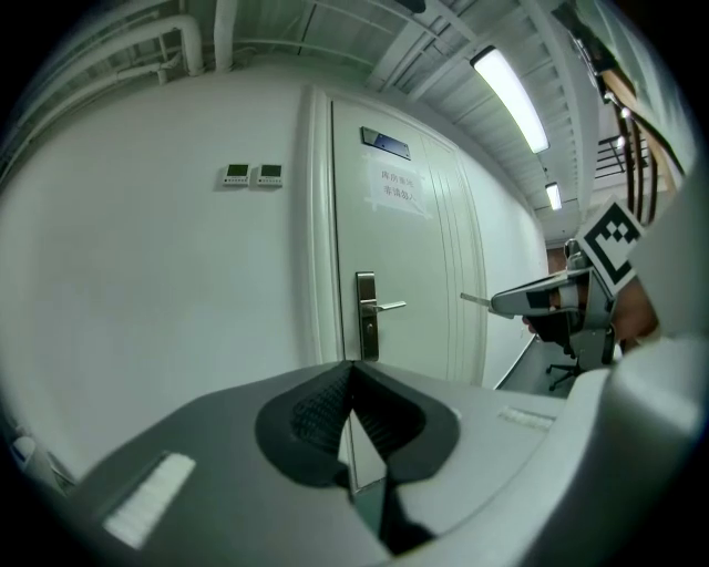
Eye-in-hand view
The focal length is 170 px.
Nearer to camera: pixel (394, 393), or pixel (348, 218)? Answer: pixel (394, 393)
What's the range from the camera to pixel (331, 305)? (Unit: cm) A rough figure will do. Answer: 52 centimetres
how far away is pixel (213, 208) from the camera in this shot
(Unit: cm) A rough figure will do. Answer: 39 centimetres
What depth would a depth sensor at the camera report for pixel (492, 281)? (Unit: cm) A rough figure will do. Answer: 93 centimetres
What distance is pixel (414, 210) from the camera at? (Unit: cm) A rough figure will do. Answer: 68 centimetres
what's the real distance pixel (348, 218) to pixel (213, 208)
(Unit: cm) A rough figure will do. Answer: 44 centimetres
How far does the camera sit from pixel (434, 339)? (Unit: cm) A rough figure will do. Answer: 70 centimetres
